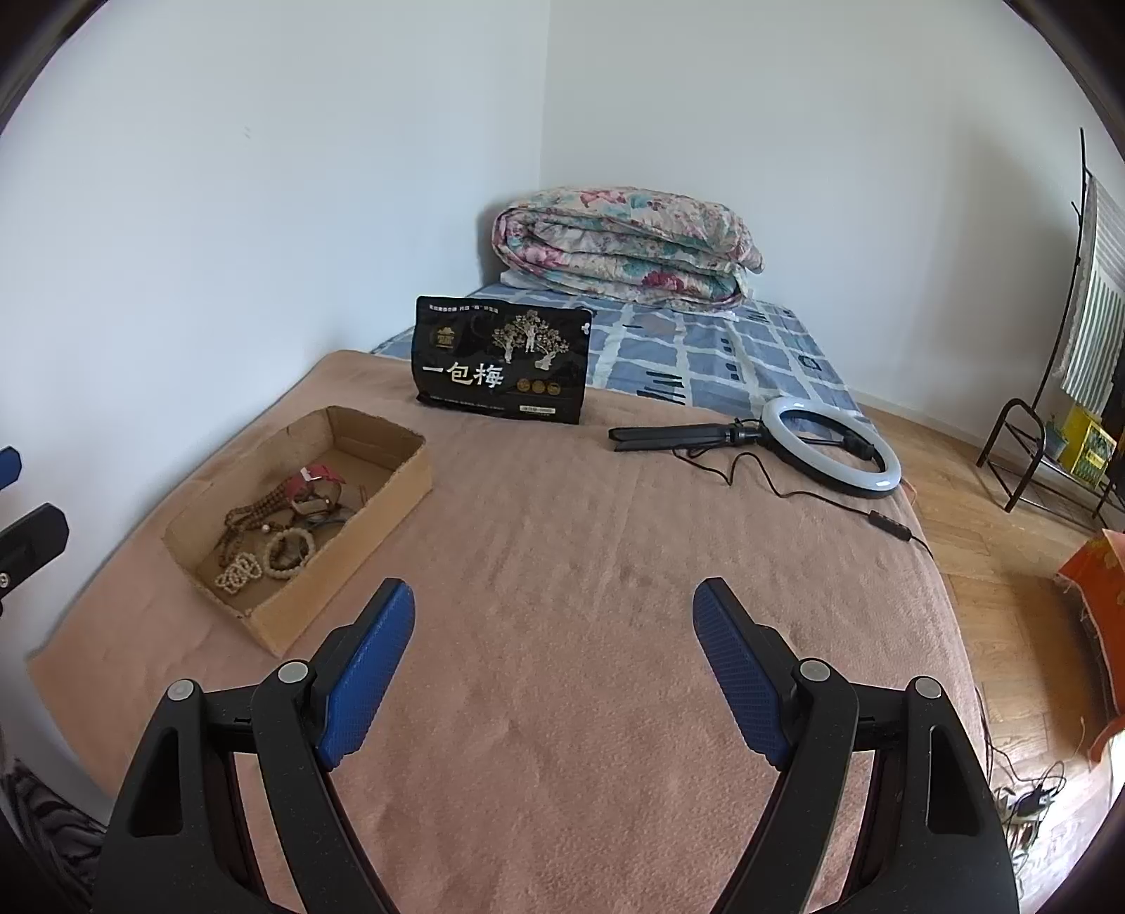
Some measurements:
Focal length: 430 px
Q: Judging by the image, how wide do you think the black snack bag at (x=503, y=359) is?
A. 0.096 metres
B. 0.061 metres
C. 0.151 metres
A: C
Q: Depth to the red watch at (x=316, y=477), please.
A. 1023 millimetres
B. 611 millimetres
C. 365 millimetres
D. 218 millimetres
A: C
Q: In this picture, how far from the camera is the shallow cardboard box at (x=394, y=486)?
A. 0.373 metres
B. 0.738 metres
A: A
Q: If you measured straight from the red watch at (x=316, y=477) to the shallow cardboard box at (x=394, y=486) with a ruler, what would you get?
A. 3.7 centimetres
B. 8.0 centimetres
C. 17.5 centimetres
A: B
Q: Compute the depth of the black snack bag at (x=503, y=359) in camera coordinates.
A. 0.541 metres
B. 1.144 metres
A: A
